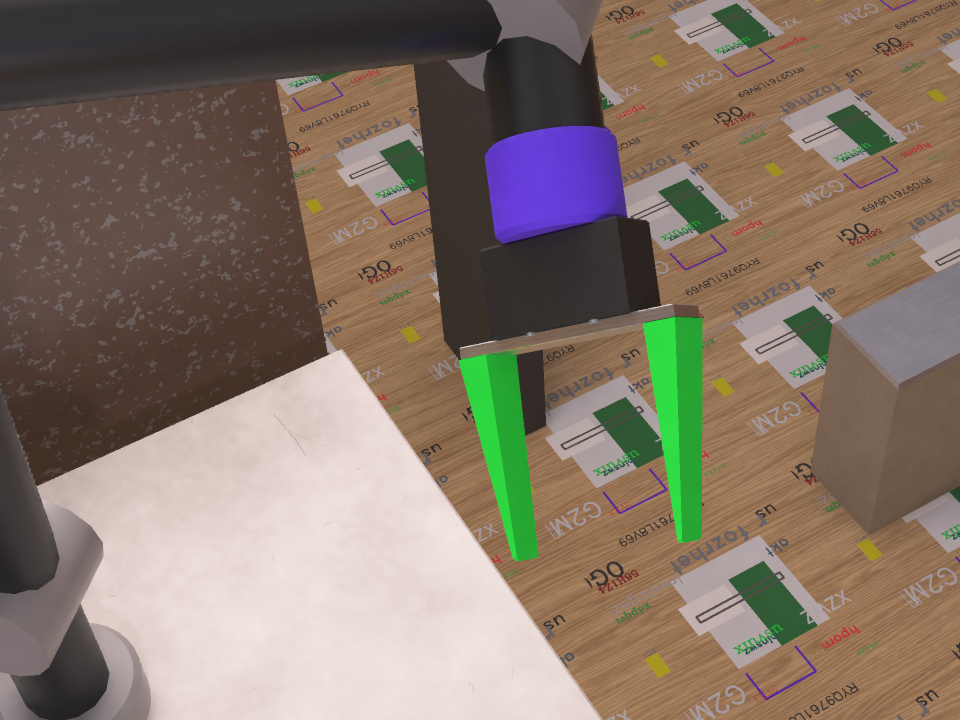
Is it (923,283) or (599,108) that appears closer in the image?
(599,108)

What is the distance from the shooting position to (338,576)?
1068 millimetres

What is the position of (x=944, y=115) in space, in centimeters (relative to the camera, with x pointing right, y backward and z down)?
(74.1, -265.1, -39.0)

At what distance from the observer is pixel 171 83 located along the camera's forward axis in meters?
0.682

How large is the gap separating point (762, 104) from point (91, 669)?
1957 millimetres

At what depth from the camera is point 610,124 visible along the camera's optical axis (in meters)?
2.684

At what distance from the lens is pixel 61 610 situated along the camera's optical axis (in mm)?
890

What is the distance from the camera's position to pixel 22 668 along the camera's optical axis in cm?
90.1

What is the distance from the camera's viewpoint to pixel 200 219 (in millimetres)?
1140

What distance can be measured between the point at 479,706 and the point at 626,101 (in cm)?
184.7

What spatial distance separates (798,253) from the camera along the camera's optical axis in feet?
8.097

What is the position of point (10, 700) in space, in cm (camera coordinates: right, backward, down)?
(-27.7, -98.1, 20.1)

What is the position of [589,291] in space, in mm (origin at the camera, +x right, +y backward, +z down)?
(48, -727, -30)

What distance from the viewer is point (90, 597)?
1.068 meters

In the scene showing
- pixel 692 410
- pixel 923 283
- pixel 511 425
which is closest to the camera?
pixel 692 410

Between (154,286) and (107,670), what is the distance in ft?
0.961

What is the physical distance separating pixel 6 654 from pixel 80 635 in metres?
0.051

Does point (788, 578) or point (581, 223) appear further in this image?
point (788, 578)

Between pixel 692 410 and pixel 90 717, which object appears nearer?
pixel 692 410

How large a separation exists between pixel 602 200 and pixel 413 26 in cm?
11.1

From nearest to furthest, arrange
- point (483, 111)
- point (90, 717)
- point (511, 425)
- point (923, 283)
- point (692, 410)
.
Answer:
point (692, 410)
point (511, 425)
point (90, 717)
point (483, 111)
point (923, 283)

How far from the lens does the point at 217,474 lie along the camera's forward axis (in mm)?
1128

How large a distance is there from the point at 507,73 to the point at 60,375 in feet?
1.795
